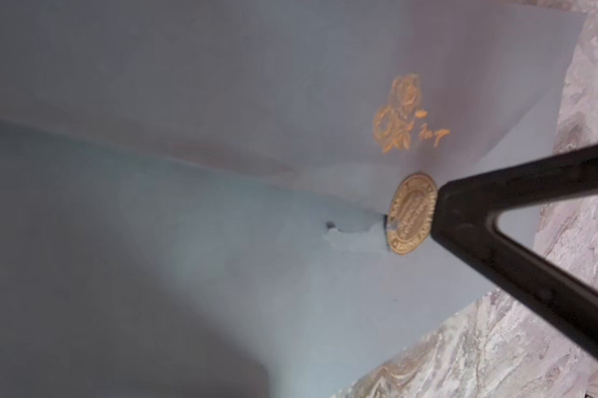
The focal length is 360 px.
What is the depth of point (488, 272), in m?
0.09
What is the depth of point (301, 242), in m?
0.09
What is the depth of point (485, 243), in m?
0.09
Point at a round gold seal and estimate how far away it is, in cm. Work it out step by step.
Pixel: (409, 218)
Endpoints: (402, 254), (419, 173)
Size in pixels = √((419 - 402)² + (254 - 173)²) = 83 px
True size ≈ 2.5 cm
Depth = focal length × true size / size in pixels = 360 × 2.5 / 83 = 10.8 cm
